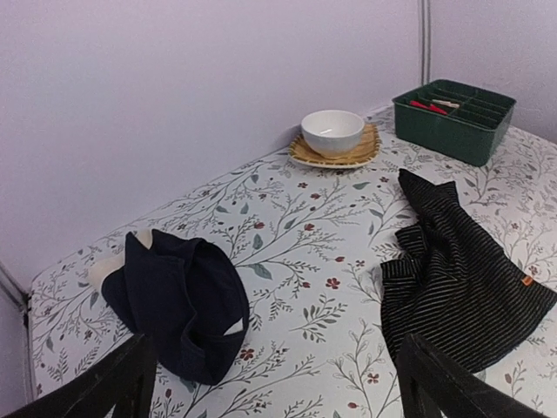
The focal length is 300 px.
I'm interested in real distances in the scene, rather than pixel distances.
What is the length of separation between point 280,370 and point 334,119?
0.465 meters

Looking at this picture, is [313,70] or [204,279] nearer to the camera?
[204,279]

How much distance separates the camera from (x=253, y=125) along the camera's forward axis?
1.848 ft

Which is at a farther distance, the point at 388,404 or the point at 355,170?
the point at 355,170

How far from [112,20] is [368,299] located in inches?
20.02

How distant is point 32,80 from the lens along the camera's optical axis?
0.297 m

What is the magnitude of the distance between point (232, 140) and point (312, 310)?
0.359 meters

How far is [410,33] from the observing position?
72.4 cm

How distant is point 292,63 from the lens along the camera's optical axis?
1.808 ft

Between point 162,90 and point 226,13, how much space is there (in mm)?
172

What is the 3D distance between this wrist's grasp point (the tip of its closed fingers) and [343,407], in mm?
189

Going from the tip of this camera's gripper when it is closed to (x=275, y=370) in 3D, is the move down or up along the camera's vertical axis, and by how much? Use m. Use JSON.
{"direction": "down", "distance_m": 0.109}

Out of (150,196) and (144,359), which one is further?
(150,196)

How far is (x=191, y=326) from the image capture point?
27.4 cm

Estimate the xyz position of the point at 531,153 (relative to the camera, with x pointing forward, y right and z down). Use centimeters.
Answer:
(49.6, 58.1, -11.6)

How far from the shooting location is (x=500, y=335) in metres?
0.225

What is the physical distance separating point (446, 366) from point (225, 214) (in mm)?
425

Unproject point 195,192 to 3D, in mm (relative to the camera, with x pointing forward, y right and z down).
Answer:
(538, -150, -24)

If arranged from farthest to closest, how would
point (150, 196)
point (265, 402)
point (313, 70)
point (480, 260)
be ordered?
point (313, 70) > point (150, 196) > point (480, 260) > point (265, 402)

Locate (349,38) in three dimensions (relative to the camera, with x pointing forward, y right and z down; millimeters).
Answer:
(605, 171, -387)

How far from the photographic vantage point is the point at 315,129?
560 mm

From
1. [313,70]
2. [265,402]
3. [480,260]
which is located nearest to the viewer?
[265,402]

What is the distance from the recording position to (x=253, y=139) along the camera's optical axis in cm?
57.8

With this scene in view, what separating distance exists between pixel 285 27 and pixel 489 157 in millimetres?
468

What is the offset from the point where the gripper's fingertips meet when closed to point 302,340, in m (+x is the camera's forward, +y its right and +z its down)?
(0.188, 0.026, 0.087)

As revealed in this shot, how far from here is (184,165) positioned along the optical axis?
513mm

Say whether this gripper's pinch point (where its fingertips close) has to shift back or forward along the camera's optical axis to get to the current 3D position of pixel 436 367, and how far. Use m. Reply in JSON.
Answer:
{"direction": "back", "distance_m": 0.026}
